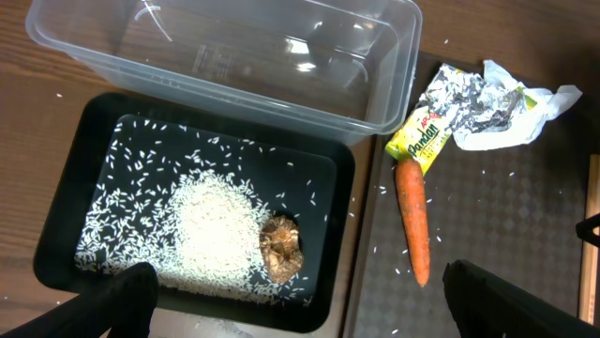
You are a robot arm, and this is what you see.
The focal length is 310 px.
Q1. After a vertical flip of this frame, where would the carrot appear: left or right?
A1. right

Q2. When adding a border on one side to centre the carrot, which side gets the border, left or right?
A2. right

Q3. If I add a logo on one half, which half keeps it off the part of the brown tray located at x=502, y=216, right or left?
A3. left

